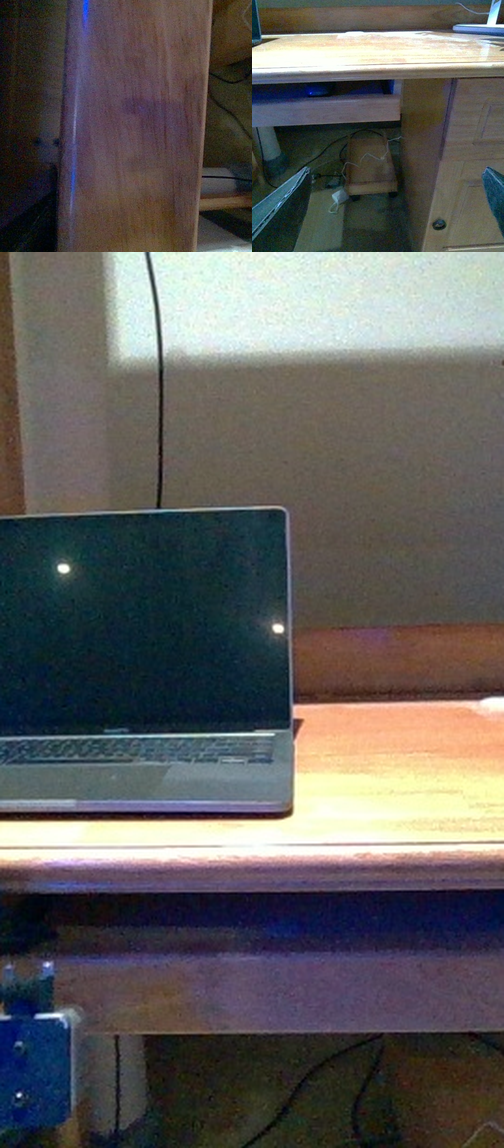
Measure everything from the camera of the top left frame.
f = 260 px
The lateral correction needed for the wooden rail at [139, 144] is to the left.
